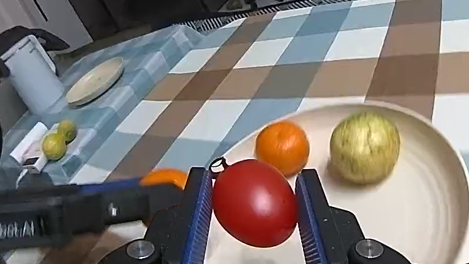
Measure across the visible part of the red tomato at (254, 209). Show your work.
Actual span ≈ 3.0 cm
Opposite edges: (254, 159), (254, 246)
Apparent span = 246 - 159 = 87 px
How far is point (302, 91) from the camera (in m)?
0.37
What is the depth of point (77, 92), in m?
0.93
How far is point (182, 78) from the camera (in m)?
0.52
